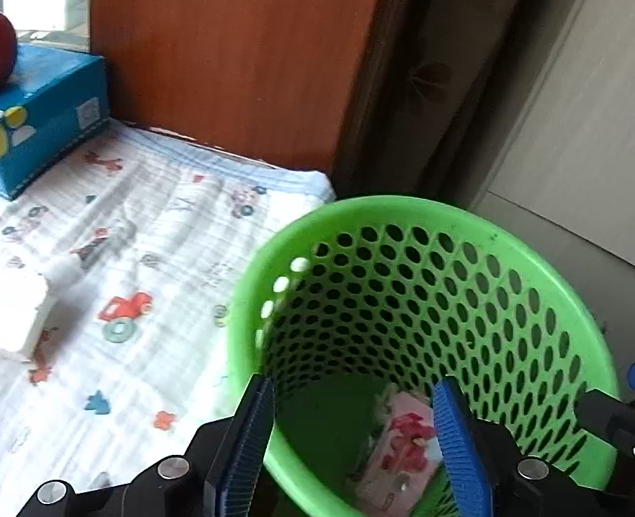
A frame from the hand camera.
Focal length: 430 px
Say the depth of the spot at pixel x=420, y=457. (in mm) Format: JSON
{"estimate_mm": 382}

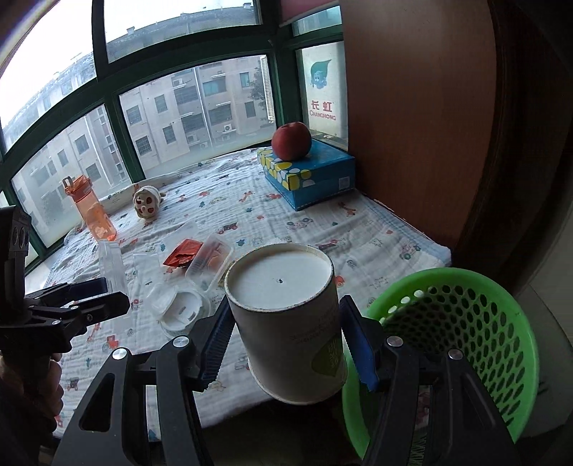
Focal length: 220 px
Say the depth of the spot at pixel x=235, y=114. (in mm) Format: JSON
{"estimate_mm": 723}

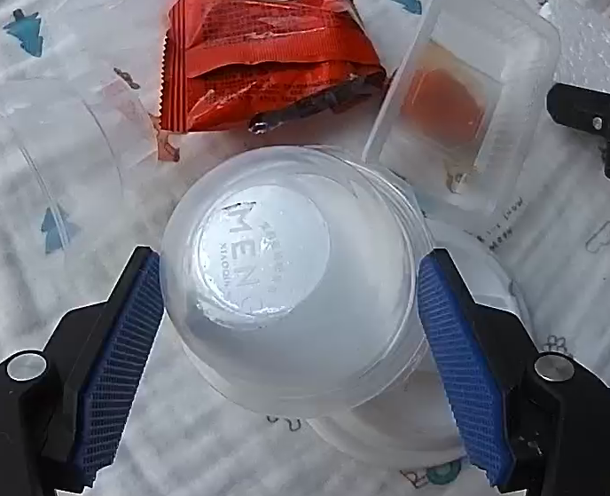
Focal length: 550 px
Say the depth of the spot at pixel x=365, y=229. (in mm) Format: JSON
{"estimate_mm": 133}

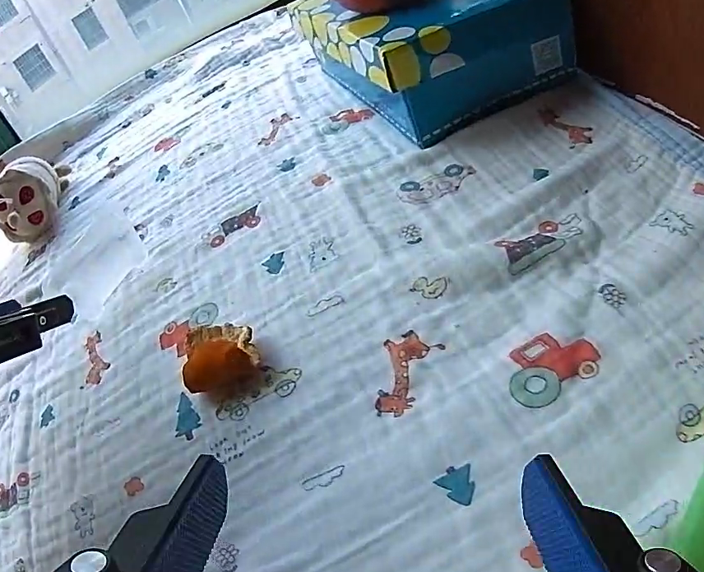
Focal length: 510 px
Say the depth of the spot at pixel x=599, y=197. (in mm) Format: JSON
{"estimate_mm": 276}

